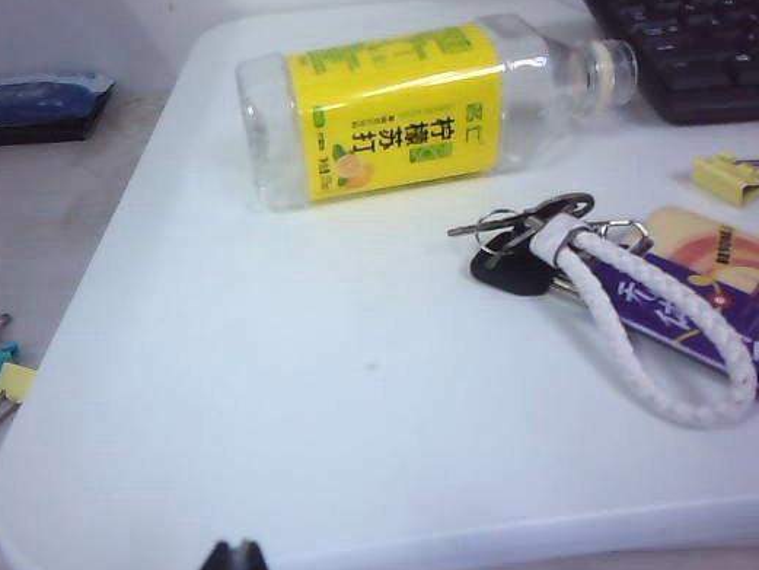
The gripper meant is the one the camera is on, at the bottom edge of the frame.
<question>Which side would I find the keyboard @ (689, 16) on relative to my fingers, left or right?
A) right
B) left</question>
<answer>A</answer>
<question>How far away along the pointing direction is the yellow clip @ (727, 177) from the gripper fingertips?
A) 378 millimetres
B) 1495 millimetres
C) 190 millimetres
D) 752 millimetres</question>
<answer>C</answer>
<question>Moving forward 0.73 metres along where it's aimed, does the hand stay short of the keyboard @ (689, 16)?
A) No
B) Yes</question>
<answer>A</answer>
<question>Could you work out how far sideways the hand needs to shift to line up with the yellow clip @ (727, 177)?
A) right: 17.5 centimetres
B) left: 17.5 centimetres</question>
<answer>A</answer>
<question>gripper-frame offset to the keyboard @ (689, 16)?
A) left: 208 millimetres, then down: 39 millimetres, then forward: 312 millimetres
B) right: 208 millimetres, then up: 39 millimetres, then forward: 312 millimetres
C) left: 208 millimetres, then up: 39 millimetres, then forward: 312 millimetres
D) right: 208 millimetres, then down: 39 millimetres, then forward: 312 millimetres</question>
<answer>B</answer>
